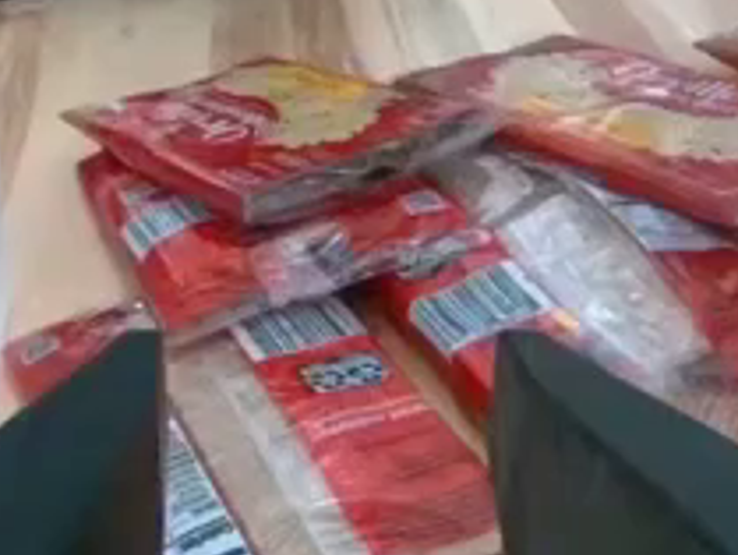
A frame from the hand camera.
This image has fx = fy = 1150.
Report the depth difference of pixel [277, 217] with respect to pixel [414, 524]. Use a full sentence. Depth-wise, pixel [277, 217] exceeds pixel [414, 524] by 10cm.
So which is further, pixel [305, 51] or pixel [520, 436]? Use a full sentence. Of pixel [305, 51] and pixel [520, 436], the one with the larger depth is pixel [305, 51].
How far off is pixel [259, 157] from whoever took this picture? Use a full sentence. The depth at pixel [259, 157] is 41cm.
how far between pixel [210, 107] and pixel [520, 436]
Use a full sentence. The 3D distance between pixel [210, 107] and pixel [520, 436] comes to 38cm.
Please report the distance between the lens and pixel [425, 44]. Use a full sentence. The range from the camera to pixel [425, 44] is 56cm.
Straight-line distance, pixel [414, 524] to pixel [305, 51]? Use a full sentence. Going straight from pixel [414, 524] to pixel [305, 51] covers 33cm.
